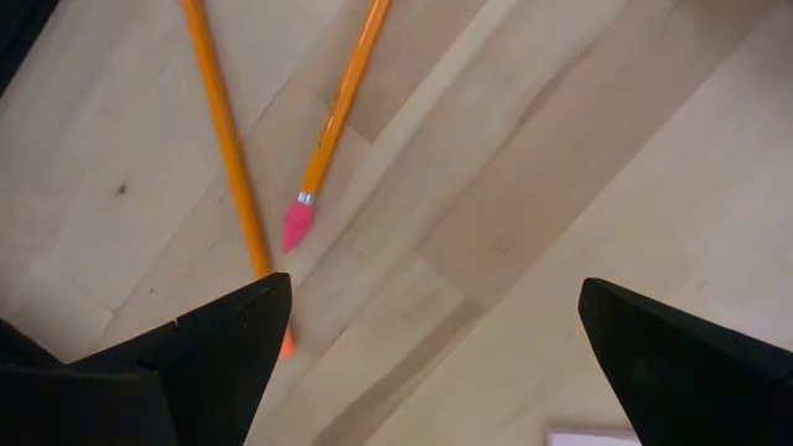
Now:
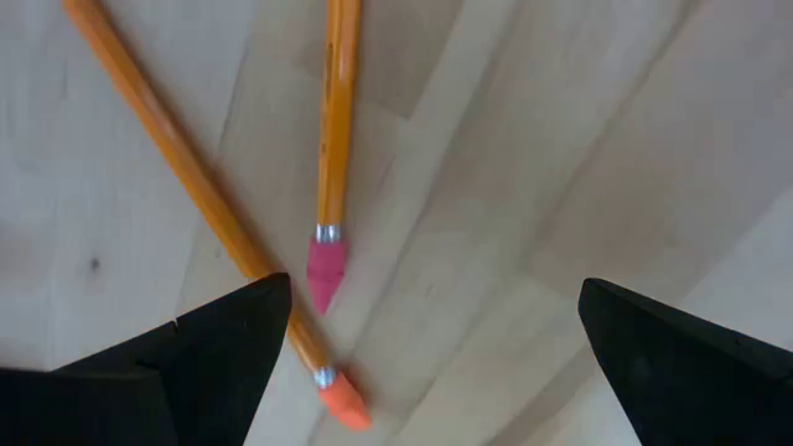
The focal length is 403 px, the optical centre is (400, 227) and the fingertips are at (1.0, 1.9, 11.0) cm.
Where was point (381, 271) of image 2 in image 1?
[332, 233]
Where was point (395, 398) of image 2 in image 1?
[315, 338]
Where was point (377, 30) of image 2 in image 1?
[367, 90]
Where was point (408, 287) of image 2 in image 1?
[346, 250]
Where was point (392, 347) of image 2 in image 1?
[324, 294]
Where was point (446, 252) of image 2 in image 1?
[376, 230]
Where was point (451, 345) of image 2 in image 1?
[363, 300]
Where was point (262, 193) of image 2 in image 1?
[268, 162]
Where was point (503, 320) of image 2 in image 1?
[400, 286]
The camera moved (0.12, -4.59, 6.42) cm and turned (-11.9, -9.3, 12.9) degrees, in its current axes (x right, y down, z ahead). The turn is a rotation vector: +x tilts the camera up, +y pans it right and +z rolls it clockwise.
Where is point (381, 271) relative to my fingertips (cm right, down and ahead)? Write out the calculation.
Same point in image 1: (332, 233)
Lens distortion: small
Without the rotation = (332, 233) rotated by (11.9, 9.3, -12.9) degrees = (391, 157)
Parallax in y = 157 - 271 = -114 px
Pixels from centre = 157 - 227 = -70 px
Depth = (focal length * move down - pixels from centre * move ahead) / parallax = (403 * (-4.59) - (-70) * 6.42) / (-114) = (-1849.77 - (-449.4)) / (-114) = -1400.37 / (-114) = 12.3 cm
Right of the camera = (x - centre x) * depth / focal length = (381 - 400) * 12.3 / 403 = -0.6 cm
Down from the camera = (y - centre y) * depth / focal length = (271 - 227) * 12.3 / 403 = 1.3 cm
Offset = (right, down, depth) - fingertips = (-0.6, 1.3, 12.3) - (1.0, 1.9, 11.0) = (-1.6, -0.6, 1.3) cm
Between the fingers? maybe
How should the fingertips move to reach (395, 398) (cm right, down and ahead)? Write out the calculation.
Same point in image 1: (315, 338)
Lens distortion: small
Without the rotation = (315, 338) rotated by (11.9, 9.3, -12.9) degrees = (399, 259)
Parallax in y = 259 - 398 = -139 px
Pixels from centre = 259 - 227 = 32 px
Depth = (focal length * move down - pixels from centre * move ahead) / parallax = (403 * (-4.59) - 32 * 6.42) / (-139) = (-1849.77 - 205.44) / (-139) = -2055.21 / (-139) = 14.8 cm
Right of the camera = (x - centre x) * depth / focal length = (395 - 400) * 14.8 / 403 = -0.2 cm
Down from the camera = (y - centre y) * depth / focal length = (398 - 227) * 14.8 / 403 = 6.3 cm
Offset = (right, down, depth) - fingertips = (-0.2, 6.3, 14.8) - (1.0, 1.9, 11.0) = (-1.2, 4.4, 3.8) cm
Between the fingers? no
